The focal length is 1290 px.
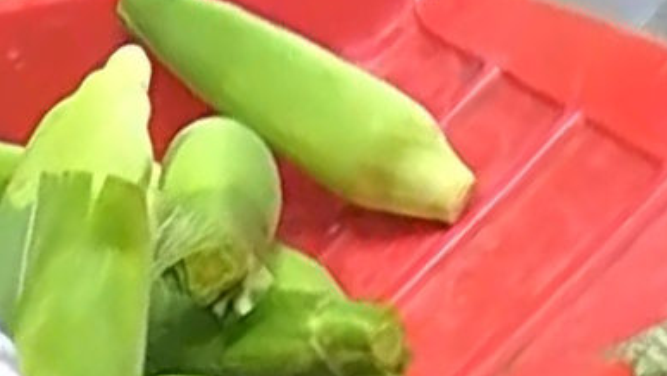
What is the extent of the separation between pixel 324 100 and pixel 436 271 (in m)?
0.112

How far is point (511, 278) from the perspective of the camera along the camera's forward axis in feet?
1.998

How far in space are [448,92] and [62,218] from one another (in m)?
0.307

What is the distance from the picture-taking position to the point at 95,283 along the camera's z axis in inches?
19.12

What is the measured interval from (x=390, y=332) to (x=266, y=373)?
5.3 cm

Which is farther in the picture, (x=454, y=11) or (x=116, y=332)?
(x=454, y=11)

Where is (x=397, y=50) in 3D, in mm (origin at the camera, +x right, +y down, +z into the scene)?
(38, -83, 797)

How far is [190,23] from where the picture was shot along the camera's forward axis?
0.726 m

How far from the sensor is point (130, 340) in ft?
1.577

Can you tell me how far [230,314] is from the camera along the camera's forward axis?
0.519 m

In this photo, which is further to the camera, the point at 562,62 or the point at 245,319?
the point at 562,62

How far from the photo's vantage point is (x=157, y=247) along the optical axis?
49.5cm

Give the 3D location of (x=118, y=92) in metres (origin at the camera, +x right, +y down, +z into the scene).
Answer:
(-0.102, -0.045, 0.608)

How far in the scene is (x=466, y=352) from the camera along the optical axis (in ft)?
1.927

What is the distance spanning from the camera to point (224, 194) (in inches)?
21.24

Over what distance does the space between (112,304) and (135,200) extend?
40 mm

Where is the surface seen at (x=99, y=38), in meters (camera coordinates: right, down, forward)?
(-0.137, -0.087, 0.752)

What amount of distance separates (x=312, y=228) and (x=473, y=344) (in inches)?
6.31

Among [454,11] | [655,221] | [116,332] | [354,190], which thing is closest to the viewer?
[116,332]

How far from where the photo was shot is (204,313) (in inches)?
20.74

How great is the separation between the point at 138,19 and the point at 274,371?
0.297m

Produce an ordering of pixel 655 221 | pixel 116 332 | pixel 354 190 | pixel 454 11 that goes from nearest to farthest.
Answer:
pixel 116 332, pixel 655 221, pixel 354 190, pixel 454 11

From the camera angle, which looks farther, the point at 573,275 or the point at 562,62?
the point at 562,62
